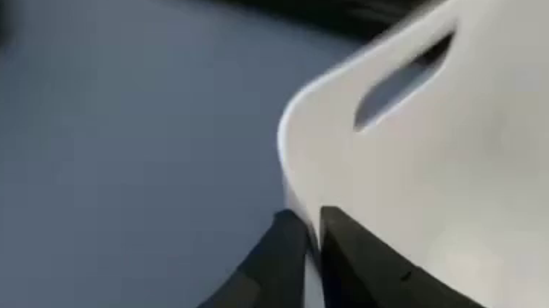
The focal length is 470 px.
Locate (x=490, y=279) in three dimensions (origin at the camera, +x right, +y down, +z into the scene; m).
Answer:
(0.076, 0.044, 0.168)

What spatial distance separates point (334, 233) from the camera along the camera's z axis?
0.294 feet

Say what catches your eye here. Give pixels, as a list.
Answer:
- slot handle (405, 79)

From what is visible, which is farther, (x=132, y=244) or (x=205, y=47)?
(x=205, y=47)

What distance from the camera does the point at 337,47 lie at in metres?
0.258

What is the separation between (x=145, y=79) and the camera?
236 millimetres

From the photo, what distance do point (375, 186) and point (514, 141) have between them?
0.238 ft

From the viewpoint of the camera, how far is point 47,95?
22.7cm

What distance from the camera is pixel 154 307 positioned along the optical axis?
0.517 ft

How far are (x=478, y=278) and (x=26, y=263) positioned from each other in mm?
161

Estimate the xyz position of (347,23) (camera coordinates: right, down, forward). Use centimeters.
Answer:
(4.1, -7.3, 26.6)

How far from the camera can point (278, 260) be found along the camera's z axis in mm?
77

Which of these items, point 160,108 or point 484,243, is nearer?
point 484,243

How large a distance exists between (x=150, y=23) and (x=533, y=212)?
21.6cm

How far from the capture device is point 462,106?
0.183 metres

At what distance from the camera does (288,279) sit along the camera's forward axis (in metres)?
0.071

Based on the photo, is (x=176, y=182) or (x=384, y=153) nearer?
(x=384, y=153)

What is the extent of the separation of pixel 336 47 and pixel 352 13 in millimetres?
23
